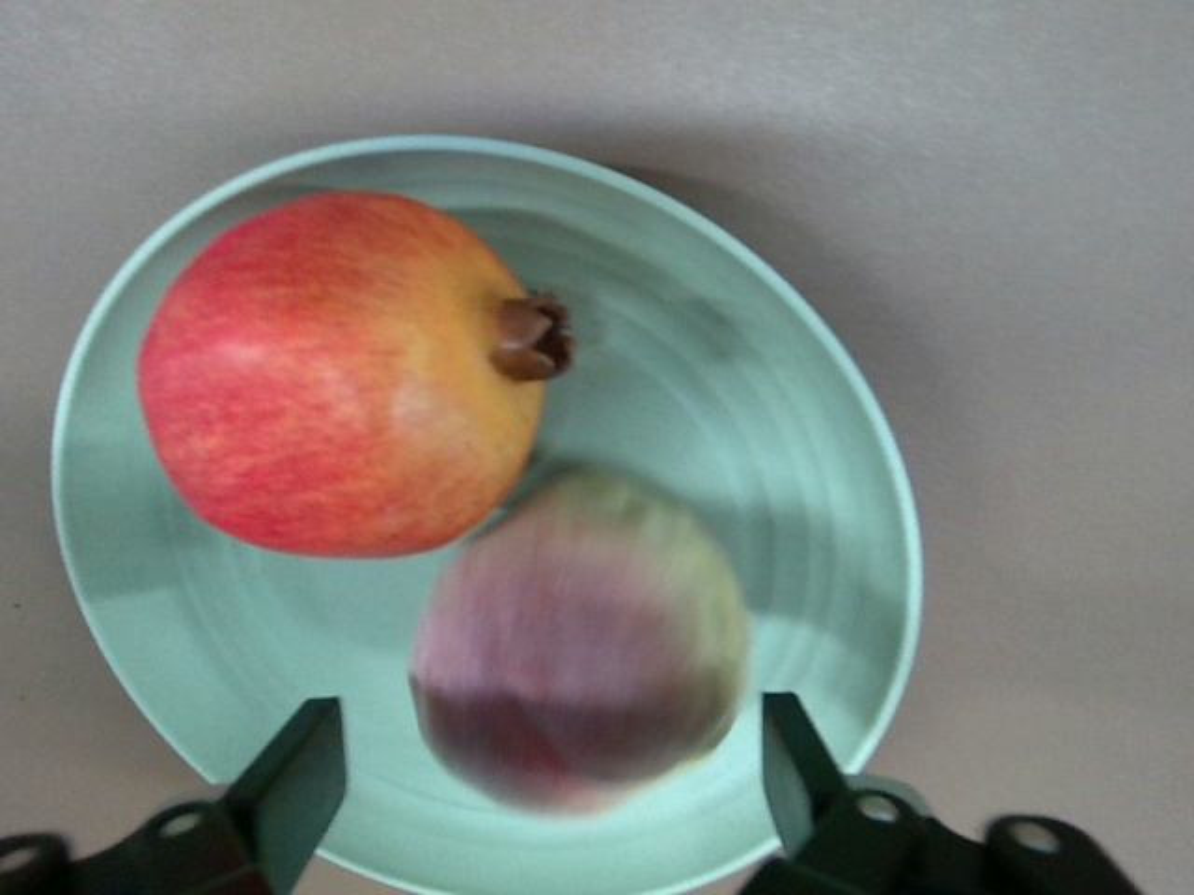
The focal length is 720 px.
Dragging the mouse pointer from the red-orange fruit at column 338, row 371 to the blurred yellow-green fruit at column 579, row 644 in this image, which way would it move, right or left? Right.
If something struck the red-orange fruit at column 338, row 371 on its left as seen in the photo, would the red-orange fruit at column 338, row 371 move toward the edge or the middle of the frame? The middle.
